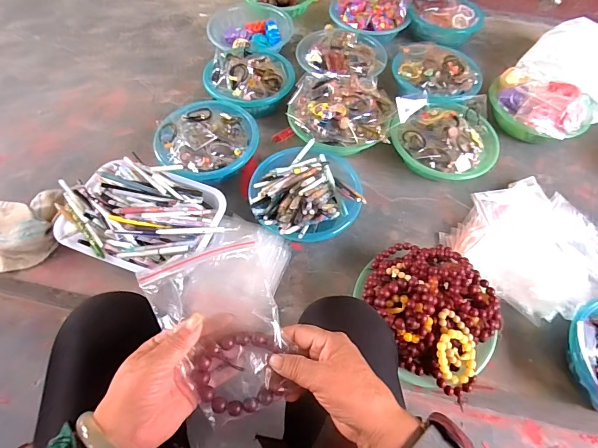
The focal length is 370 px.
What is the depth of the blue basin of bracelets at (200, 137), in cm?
83.7
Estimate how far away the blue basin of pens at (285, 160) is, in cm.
74.7
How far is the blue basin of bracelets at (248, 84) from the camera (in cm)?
93.5
